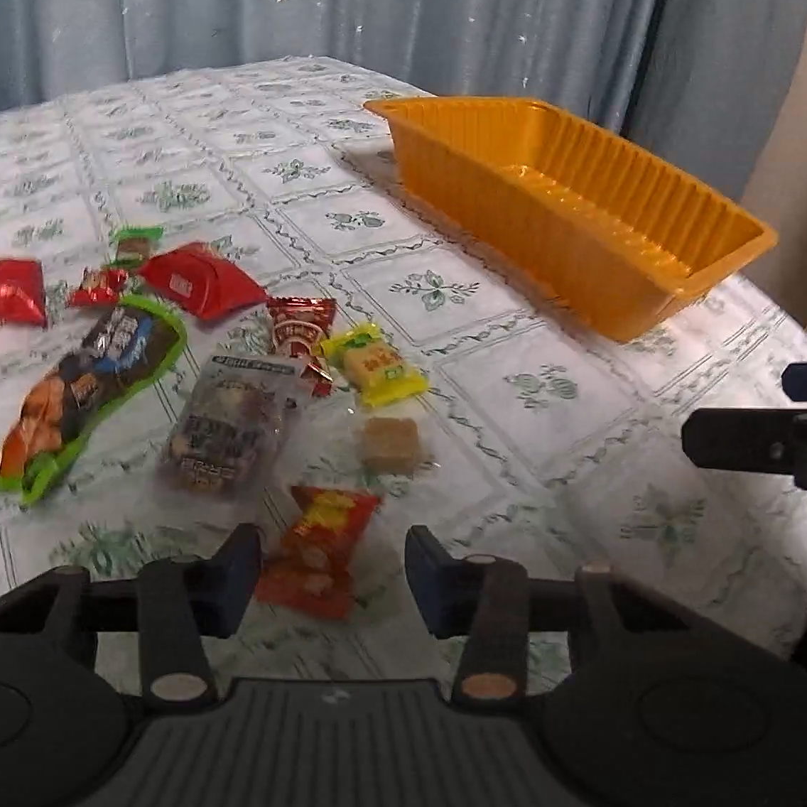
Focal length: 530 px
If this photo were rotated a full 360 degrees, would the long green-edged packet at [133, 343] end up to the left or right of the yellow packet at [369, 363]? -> left
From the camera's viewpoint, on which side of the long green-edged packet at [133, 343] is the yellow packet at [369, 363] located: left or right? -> right
